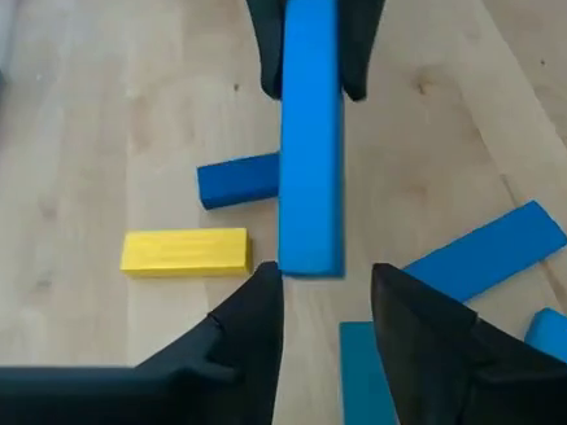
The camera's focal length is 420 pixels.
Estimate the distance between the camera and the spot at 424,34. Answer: 31.4 cm
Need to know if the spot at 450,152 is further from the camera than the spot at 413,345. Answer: yes
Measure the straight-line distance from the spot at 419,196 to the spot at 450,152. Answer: 3.9 cm
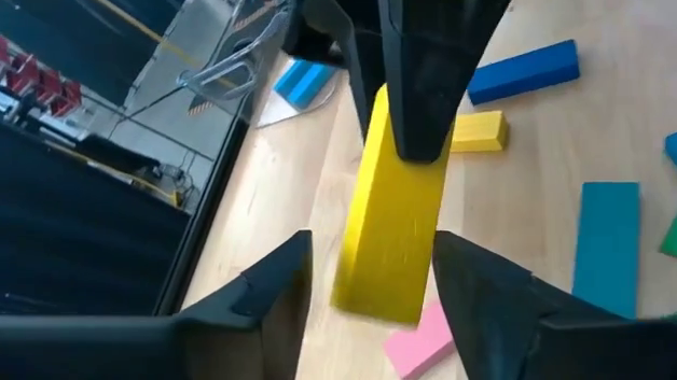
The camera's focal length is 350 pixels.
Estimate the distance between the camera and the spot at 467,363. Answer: 8.3 cm
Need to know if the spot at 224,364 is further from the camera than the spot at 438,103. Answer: no
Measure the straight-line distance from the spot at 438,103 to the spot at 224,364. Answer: 8.8 cm
